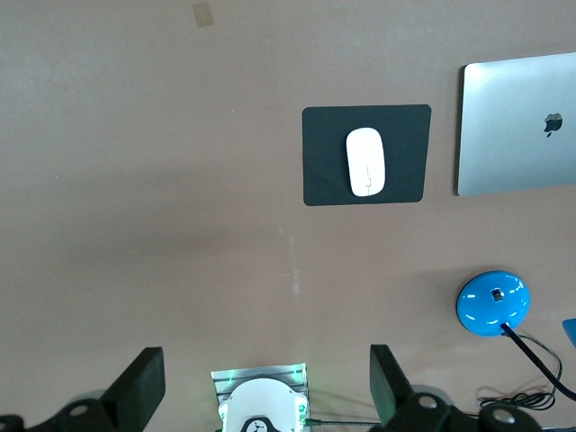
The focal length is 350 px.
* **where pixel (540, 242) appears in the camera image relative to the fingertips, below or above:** Above
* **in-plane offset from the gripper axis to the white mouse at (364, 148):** Right by 12.7 cm, up by 14.0 cm
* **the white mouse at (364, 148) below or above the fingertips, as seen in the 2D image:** Above
